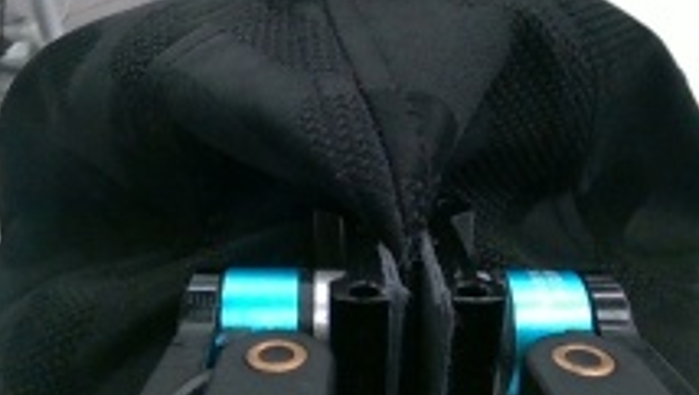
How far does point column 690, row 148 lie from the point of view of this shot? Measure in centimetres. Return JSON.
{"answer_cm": 13.6}
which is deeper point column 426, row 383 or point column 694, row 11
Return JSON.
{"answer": "point column 694, row 11"}
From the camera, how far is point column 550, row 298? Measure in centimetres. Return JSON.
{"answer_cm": 8.4}
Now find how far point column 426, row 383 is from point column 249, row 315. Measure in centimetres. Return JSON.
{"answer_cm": 2.3}
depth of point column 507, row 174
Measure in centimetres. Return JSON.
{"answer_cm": 12.1}
